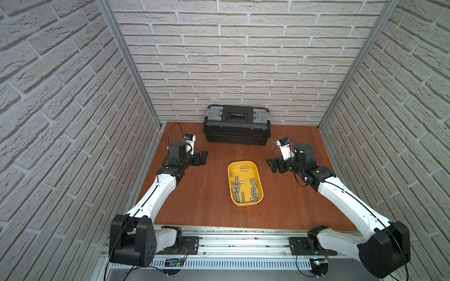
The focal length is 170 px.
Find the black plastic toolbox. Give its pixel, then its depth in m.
(226, 124), 1.006 m
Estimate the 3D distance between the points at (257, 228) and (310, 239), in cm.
23.8
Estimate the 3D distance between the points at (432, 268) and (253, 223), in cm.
62.4
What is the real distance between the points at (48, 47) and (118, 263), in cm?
63.4
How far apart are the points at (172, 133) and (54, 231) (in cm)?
75.5
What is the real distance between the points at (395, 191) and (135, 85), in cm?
136.6
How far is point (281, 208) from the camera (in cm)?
86.7
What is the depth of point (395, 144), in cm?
69.4
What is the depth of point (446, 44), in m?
0.527
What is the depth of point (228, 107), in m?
1.107
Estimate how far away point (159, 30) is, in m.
0.798
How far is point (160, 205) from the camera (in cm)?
50.9
